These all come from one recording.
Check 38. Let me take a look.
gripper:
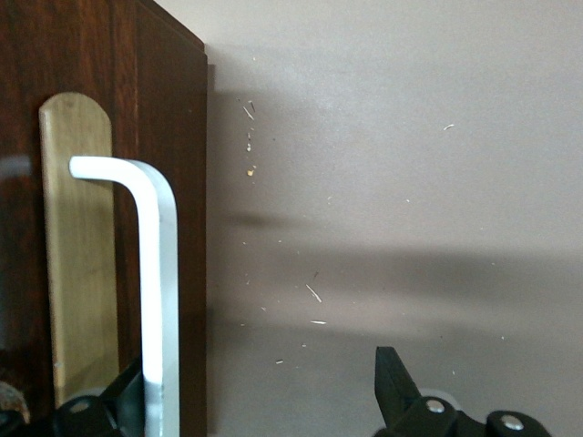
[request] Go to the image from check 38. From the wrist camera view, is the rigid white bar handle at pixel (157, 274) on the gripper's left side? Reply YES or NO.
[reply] YES
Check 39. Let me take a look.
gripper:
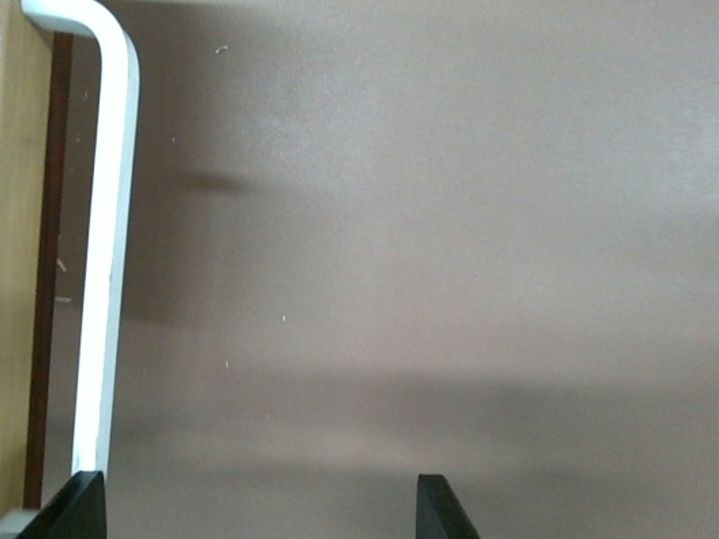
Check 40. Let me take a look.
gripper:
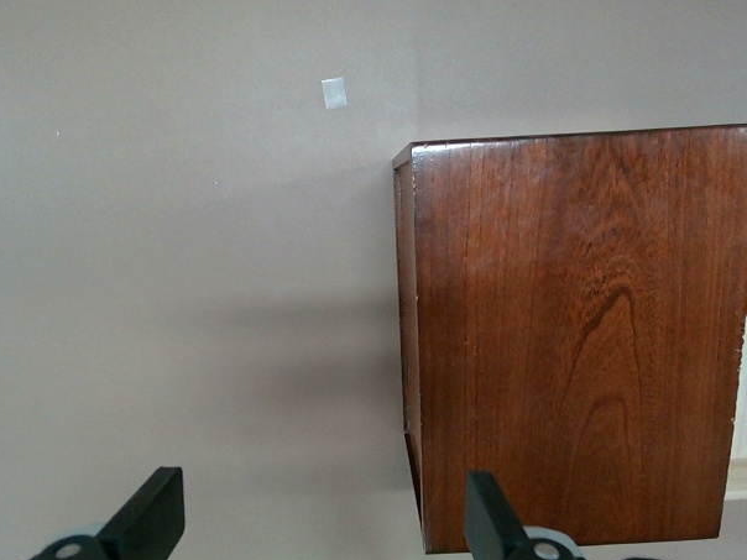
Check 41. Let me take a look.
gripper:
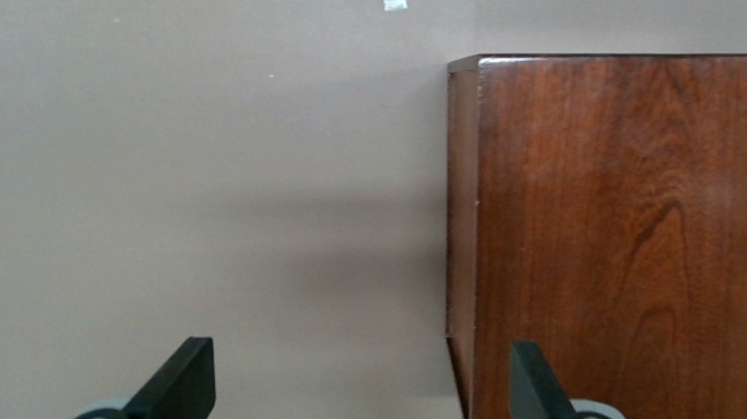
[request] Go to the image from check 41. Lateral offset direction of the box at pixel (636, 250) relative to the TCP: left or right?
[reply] right
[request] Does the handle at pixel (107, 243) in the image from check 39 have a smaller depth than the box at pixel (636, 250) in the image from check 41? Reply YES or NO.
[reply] YES
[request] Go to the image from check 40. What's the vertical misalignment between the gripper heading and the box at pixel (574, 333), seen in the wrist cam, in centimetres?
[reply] up: 2.1 cm
